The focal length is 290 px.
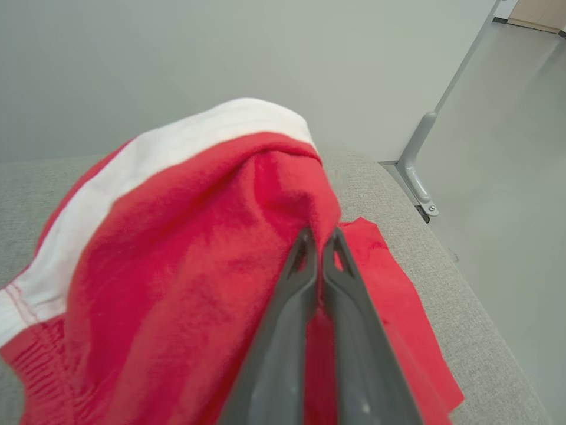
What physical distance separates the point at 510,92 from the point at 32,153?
2359 mm

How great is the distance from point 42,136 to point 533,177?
1.721 m

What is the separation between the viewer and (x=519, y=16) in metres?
2.595

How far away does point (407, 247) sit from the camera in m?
0.273

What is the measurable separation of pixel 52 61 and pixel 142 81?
12.5 centimetres

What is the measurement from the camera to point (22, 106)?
1.609 feet

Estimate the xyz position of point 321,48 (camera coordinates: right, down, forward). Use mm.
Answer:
(70, -297, 518)

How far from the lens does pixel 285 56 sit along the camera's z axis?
20.31 inches

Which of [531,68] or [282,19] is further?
[531,68]

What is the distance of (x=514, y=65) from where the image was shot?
2045 millimetres

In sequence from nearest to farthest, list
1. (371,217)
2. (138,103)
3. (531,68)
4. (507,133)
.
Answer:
1. (371,217)
2. (138,103)
3. (507,133)
4. (531,68)

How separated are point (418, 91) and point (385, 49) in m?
0.151

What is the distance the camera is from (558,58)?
2.296 m

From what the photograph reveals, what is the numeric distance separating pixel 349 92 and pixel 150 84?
37.9 centimetres

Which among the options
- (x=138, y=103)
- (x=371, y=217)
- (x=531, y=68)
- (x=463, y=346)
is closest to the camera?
(x=463, y=346)

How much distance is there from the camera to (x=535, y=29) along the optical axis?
2.733 meters

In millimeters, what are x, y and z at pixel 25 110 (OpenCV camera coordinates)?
(-426, -170, 496)

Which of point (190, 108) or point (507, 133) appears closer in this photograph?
point (190, 108)

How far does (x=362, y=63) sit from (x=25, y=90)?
579mm

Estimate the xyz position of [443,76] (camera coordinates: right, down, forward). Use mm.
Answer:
(363, -309, 623)

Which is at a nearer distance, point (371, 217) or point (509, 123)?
point (371, 217)

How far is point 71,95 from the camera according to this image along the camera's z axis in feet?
1.616

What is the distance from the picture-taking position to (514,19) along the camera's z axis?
8.617 ft
